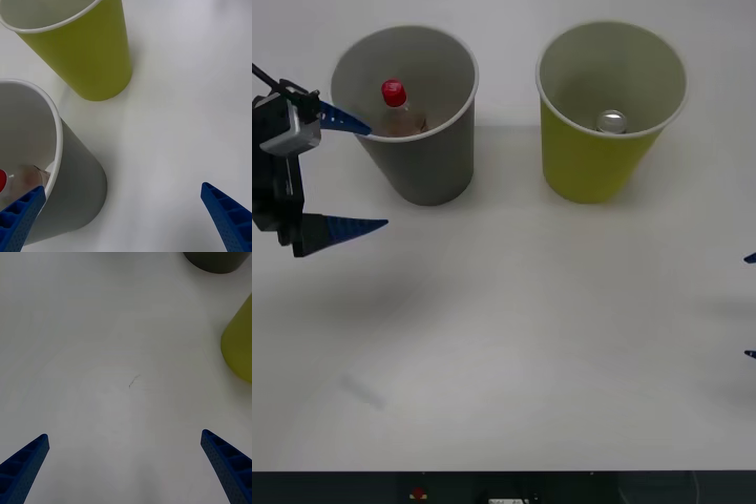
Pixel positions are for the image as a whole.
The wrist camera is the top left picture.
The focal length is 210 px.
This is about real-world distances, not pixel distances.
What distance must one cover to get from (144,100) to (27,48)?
16.79 inches

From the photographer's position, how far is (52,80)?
0.553 metres

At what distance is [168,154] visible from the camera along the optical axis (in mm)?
401

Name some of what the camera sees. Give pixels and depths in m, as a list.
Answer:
- gray bin [73, 189]: 0.242 m
- green bin [89, 53]: 0.344 m

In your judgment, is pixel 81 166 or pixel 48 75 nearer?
pixel 81 166

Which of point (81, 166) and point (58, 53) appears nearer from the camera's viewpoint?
point (81, 166)

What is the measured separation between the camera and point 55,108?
0.717ft

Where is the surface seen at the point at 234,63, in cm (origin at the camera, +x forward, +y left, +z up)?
(45.0, -23.5, 13.5)

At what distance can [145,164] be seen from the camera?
404 mm

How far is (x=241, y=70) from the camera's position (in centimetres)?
44.0

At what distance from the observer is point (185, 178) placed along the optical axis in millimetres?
376

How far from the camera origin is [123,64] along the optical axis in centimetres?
43.4

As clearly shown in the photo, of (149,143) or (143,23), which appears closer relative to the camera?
(149,143)

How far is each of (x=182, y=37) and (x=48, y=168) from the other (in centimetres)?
43.9

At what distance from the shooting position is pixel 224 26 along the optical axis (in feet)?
1.630

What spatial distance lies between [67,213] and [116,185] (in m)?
0.157

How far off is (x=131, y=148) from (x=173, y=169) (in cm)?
9.5

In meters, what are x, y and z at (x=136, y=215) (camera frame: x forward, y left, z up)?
(0.368, -0.020, -0.164)
